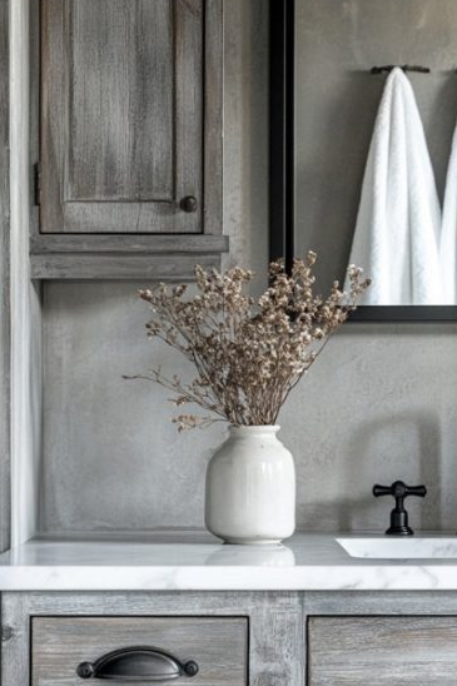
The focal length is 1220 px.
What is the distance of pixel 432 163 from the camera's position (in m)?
2.15

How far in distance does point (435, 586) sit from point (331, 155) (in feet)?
2.94

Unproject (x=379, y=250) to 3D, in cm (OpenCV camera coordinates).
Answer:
(27, -16, 215)

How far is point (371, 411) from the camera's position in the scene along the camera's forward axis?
2.20 metres

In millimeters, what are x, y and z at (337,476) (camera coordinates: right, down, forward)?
(196, 241, 2188)

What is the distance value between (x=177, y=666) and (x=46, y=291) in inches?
33.9

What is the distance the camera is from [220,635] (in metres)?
1.58

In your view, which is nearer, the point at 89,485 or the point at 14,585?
the point at 14,585

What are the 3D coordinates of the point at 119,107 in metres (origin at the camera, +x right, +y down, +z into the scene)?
(-0.18, -0.38, 1.98)

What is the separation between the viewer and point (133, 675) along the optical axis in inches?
61.4

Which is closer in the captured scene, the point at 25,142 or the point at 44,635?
the point at 44,635

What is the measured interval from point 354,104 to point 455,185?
230 mm

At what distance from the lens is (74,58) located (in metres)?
1.98

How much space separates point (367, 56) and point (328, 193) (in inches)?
9.8

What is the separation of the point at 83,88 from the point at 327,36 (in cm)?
48

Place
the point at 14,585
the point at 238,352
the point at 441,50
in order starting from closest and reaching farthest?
1. the point at 14,585
2. the point at 238,352
3. the point at 441,50

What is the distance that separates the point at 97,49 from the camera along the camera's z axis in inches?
78.0

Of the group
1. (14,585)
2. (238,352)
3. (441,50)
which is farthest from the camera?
(441,50)

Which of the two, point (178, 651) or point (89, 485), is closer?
point (178, 651)

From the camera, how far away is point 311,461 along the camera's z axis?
219 centimetres

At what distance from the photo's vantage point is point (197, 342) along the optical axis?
193 cm

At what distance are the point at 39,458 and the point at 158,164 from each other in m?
0.57

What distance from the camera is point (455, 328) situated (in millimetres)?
2203
